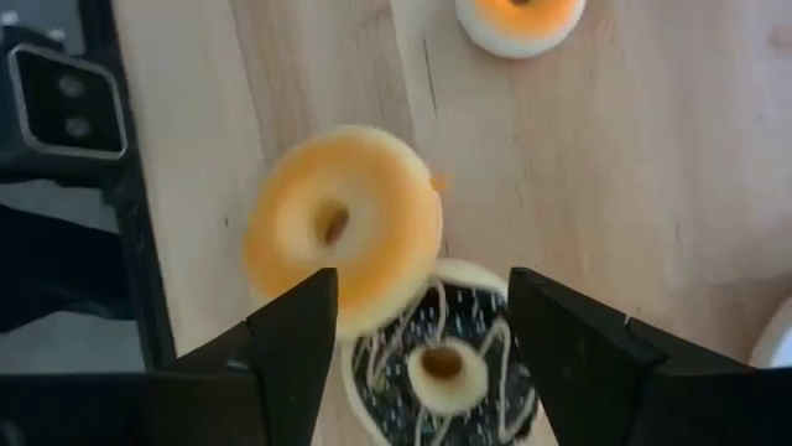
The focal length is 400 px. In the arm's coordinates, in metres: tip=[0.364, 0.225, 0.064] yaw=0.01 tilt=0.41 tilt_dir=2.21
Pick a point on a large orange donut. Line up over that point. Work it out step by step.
Large orange donut: at (340, 229)
Going straight down, the gripper lands at: (452, 266)
Error right in the image ≈ -0.039 m
Error up in the image ≈ 0.014 m
Image right, in the arm's axes = (cos(yaw), sin(yaw)) = (cos(0.01), sin(0.01)) = (1.000, 0.010)
Image up, in the arm's axes = (-sin(yaw), cos(yaw)) = (-0.010, 1.000)
Move = error right · image right + error up · image up = -0.039 · (1.000, 0.010) + 0.014 · (-0.010, 1.000) = (-0.039, 0.014) m
New position = tip + move = (0.364, 0.225) + (-0.039, 0.014) = (0.325, 0.239) m
Length of the move = √((-0.039)² + 0.014²) = 0.041 m
Lined up before the move (within 0.02 m)? 0.041 ≥ 0.02, so no
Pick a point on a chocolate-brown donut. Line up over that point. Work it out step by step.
Chocolate-brown donut: at (433, 359)
Going straight down, the gripper lands at: (452, 266)
Error right in the image ≈ -0.007 m
Error up in the image ≈ -0.038 m
Image right, in the arm's axes = (cos(yaw), sin(yaw)) = (cos(0.01), sin(0.01)) = (1.000, 0.010)
Image up, in the arm's axes = (-sin(yaw), cos(yaw)) = (-0.010, 1.000)
Move = error right · image right + error up · image up = -0.007 · (1.000, 0.010) + (-0.038) · (-0.010, 1.000) = (-0.007, -0.038) m
New position = tip + move = (0.364, 0.225) + (-0.007, -0.038) = (0.357, 0.187) m
Length of the move = √((-0.007)² + (-0.038)²) = 0.039 m
Lined up before the move (within 0.02 m)? 0.039 ≥ 0.02, so no
